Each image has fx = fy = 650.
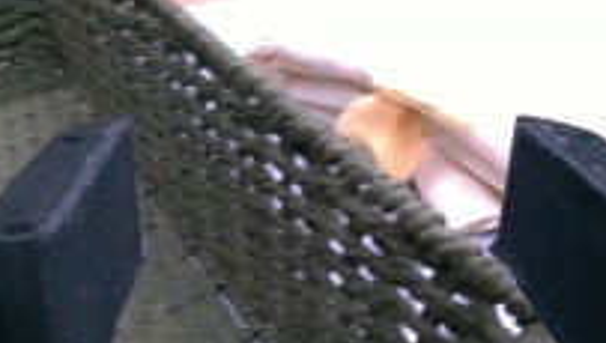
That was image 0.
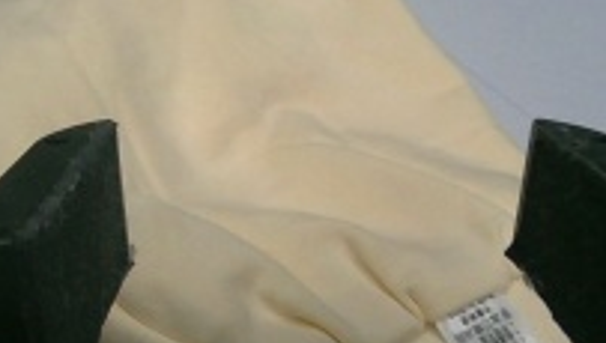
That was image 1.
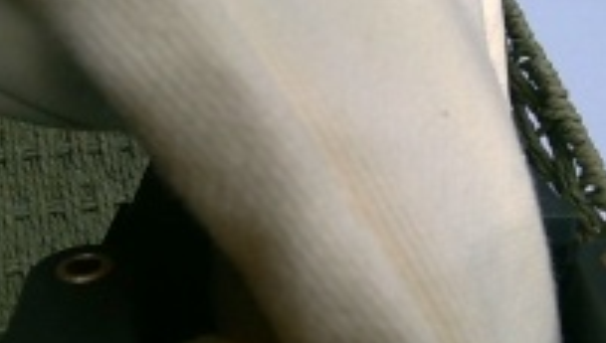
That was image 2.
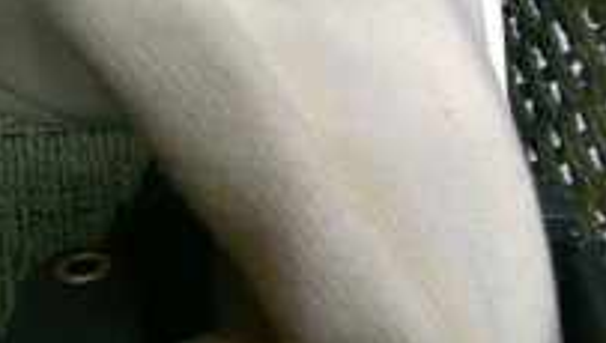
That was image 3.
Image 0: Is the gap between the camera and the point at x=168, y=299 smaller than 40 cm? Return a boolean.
true
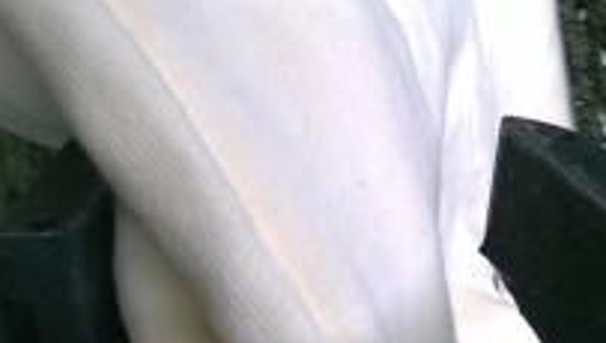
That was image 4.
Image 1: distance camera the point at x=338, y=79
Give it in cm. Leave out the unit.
20.1
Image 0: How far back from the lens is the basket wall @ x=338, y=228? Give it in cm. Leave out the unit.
16.0
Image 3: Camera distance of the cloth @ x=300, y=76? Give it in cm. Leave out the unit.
6.4
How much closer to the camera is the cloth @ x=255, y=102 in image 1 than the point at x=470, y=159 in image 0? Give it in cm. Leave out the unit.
8.6
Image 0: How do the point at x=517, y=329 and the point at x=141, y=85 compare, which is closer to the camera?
point at x=517, y=329
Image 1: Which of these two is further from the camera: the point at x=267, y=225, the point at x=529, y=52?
point at x=529, y=52
